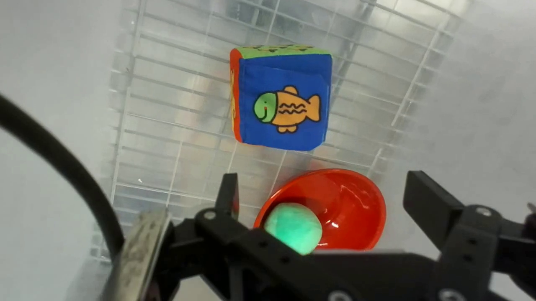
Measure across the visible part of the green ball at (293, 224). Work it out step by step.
Real span ≈ 7.0 cm
Edges: (272, 210), (319, 241)
Span in the image = √((319 - 272)² + (241 - 210)²) = 56 px
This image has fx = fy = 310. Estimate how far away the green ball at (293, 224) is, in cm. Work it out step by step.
Distance from the camera = focal length × real span / span in the image = 310 × 7.0 / 56 = 38.8 cm
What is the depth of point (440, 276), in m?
0.075
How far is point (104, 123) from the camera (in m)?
0.320
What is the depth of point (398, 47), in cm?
34.4
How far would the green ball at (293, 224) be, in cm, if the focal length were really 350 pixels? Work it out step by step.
Distance from the camera = focal length × real span / span in the image = 350 × 7.0 / 56 = 43.8 cm
